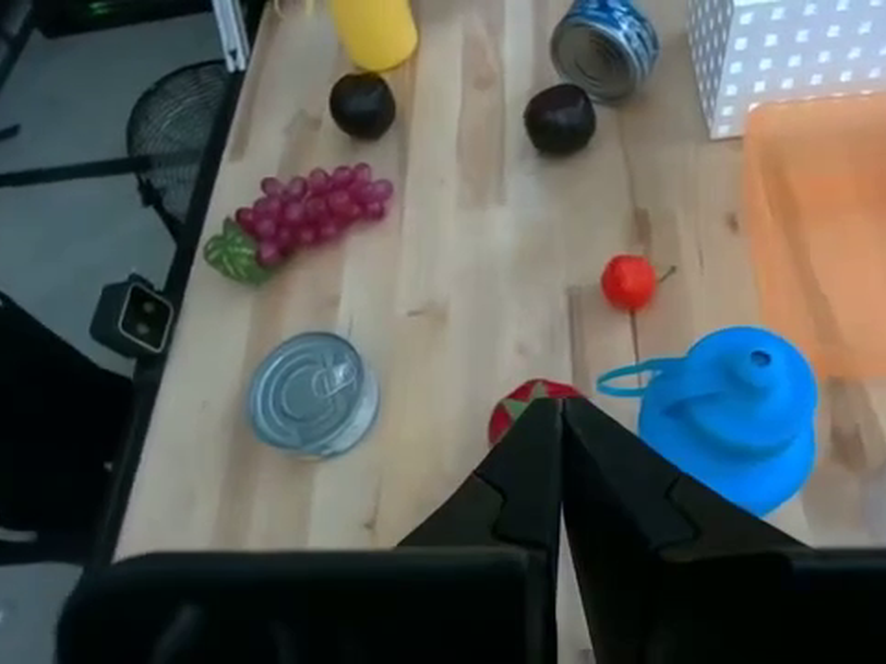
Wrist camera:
Quick one: the tomato at column 628, row 277 wider than 90 millimetres? Return a boolean.
false
Seen from the camera, does the tomato at column 628, row 277 appear farther or closer than the blue bottle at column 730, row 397?
farther
Please state whether the blue bottle is down or up from the tomato at column 628, row 277 in the image frame.
down
